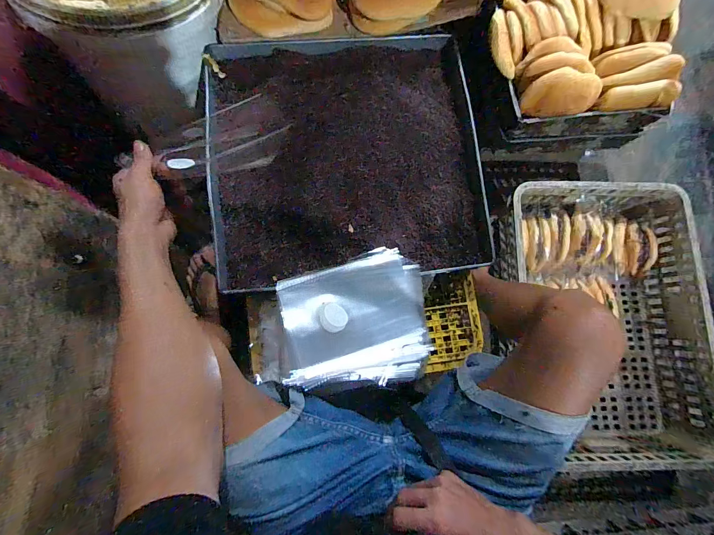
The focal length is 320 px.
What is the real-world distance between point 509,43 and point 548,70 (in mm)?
102

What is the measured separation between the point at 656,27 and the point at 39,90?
120.5cm

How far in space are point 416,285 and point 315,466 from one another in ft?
0.96

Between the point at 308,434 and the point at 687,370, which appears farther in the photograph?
the point at 687,370

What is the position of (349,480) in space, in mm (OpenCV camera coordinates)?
(-10, 275, 414)

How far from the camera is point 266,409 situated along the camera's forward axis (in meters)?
0.41

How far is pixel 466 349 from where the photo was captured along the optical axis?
22.87 inches

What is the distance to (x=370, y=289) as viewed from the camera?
51.7 centimetres

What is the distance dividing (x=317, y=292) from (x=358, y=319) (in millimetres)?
77

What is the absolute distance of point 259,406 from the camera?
0.41 meters

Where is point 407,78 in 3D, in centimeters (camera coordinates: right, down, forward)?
(9.4, -35.3, 59.9)

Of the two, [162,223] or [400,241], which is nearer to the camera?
[162,223]

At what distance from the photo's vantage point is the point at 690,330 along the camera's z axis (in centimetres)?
70.8

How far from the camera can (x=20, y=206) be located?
36.3 cm

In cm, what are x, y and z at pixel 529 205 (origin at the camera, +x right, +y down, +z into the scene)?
(39.6, -14.3, 73.6)

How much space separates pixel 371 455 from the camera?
44.1cm

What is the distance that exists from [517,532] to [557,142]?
0.75 m

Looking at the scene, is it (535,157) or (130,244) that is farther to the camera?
(535,157)

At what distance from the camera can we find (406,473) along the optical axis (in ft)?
1.40

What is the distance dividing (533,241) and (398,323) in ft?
1.56

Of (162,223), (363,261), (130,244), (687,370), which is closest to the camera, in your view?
(130,244)

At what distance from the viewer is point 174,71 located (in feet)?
1.78

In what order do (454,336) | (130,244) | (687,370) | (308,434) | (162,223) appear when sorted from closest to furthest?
(130,244), (162,223), (308,434), (454,336), (687,370)
